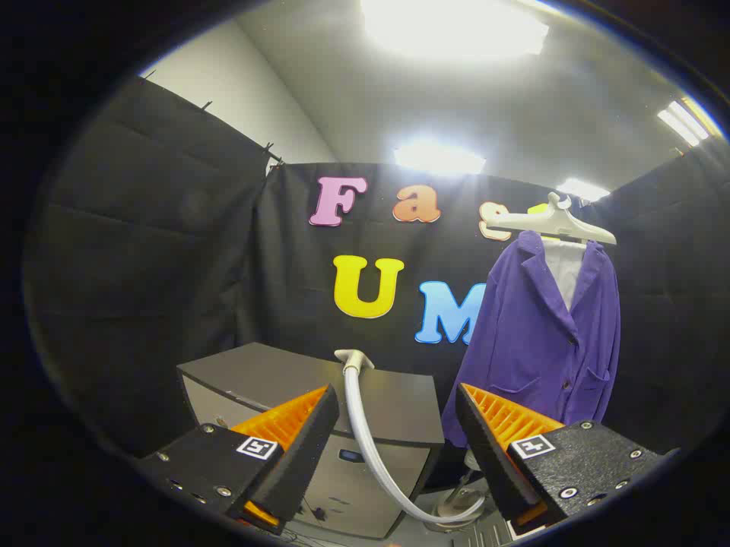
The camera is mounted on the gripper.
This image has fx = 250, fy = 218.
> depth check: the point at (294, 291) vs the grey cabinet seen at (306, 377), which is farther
The point at (294, 291).
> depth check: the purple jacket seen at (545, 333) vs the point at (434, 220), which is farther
The point at (434, 220).
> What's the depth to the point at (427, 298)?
Looks like 1057 millimetres.
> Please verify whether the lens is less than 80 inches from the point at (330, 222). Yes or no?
Yes
